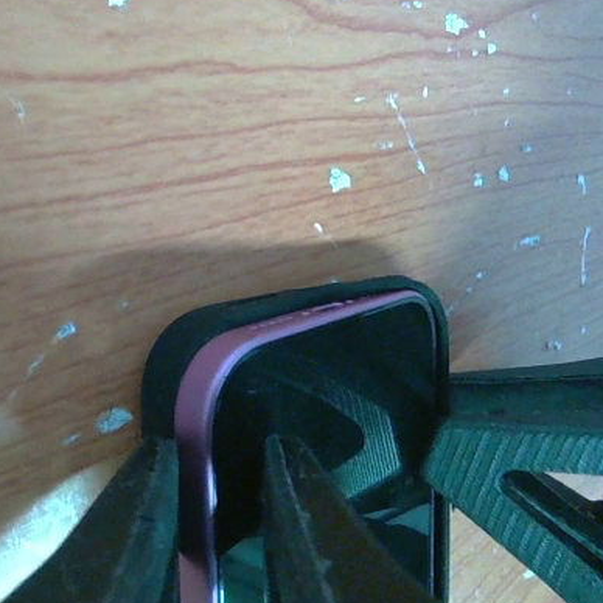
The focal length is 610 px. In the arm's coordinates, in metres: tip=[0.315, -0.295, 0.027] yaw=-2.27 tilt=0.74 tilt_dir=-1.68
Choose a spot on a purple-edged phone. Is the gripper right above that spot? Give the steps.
Purple-edged phone: at (195, 599)
Where the gripper would land: (221, 474)
Gap right in the image ~ -0.005 m
Gap up in the image ~ -0.019 m
Image right, in the arm's axes = (cos(yaw), sin(yaw)) = (cos(-2.27), sin(-2.27)) = (-0.644, -0.765)
Image up, in the arm's axes = (-sin(yaw), cos(yaw)) = (0.765, -0.644)
Move = gap right * image right + gap up * image up = -0.005 * (-0.644, -0.765) + (-0.019) * (0.765, -0.644) = (-0.011, 0.016) m
Goal = tip + move = (0.315, -0.295) + (-0.011, 0.016) = (0.304, -0.279) m
Distance to move = sqrt((-0.011)**2 + 0.016**2) = 0.019 m
Lined up (within 0.02 m)? 0.019 < 0.02, so yes
